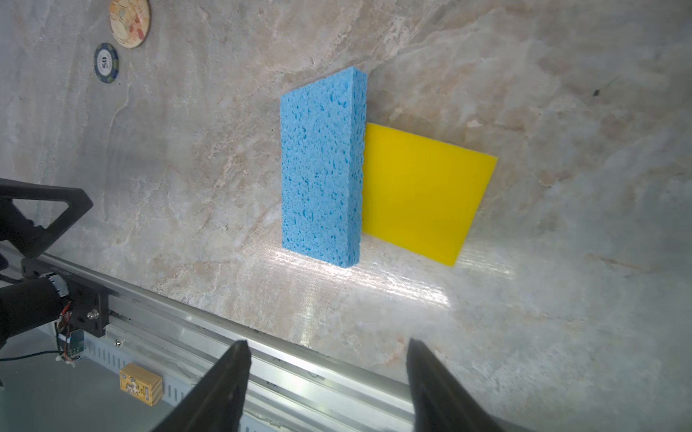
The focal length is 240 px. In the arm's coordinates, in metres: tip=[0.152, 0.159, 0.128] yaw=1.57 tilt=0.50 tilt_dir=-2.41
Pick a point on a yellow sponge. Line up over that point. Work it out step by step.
Yellow sponge: pixel (426, 179)
Spot straight below the gripper: (373, 264)
Error right in the image: about 0.038 m
Error up in the image: about 0.066 m
Image right, in the arm's axes = (cos(yaw), sin(yaw)) = (cos(1.57), sin(1.57)) = (0.001, 1.000)
Image up, in the arm's axes = (-sin(yaw), cos(yaw)) = (-1.000, 0.001)
Move = error right * image right + error up * image up = 0.038 * (0.001, 1.000) + 0.066 * (-1.000, 0.001) = (-0.066, 0.038) m
Goal = tip + move = (0.152, 0.159) + (-0.066, 0.038) = (0.086, 0.197) m
Distance to move = sqrt((-0.066)^2 + 0.038^2) = 0.076 m
Lined up before the move (within 0.02 m)? 0.076 >= 0.02, so no
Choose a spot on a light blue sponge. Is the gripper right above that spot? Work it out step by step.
Light blue sponge: pixel (323, 110)
Spot straight below the gripper: (373, 264)
Error right in the image: about -0.031 m
Error up in the image: about 0.111 m
Image right, in the arm's axes = (cos(yaw), sin(yaw)) = (cos(1.57), sin(1.57)) = (0.001, 1.000)
Image up, in the arm's axes = (-sin(yaw), cos(yaw)) = (-1.000, 0.001)
Move = error right * image right + error up * image up = -0.031 * (0.001, 1.000) + 0.111 * (-1.000, 0.001) = (-0.111, -0.031) m
Goal = tip + move = (0.152, 0.159) + (-0.111, -0.031) = (0.041, 0.128) m
Distance to move = sqrt((-0.111)^2 + (-0.031)^2) = 0.115 m
Lined up (within 0.02 m)? 0.115 >= 0.02, so no
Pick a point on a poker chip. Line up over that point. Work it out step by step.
Poker chip: pixel (104, 54)
Spot straight below the gripper: (373, 264)
Error right in the image: about -0.310 m
Error up in the image: about 0.208 m
Image right, in the arm's axes = (cos(yaw), sin(yaw)) = (cos(1.57), sin(1.57)) = (0.001, 1.000)
Image up, in the arm's axes = (-sin(yaw), cos(yaw)) = (-1.000, 0.001)
Move = error right * image right + error up * image up = -0.310 * (0.001, 1.000) + 0.208 * (-1.000, 0.001) = (-0.208, -0.310) m
Goal = tip + move = (0.152, 0.159) + (-0.208, -0.310) = (-0.056, -0.151) m
Distance to move = sqrt((-0.208)^2 + (-0.310)^2) = 0.373 m
Lined up before the move (within 0.02 m)? 0.373 >= 0.02, so no
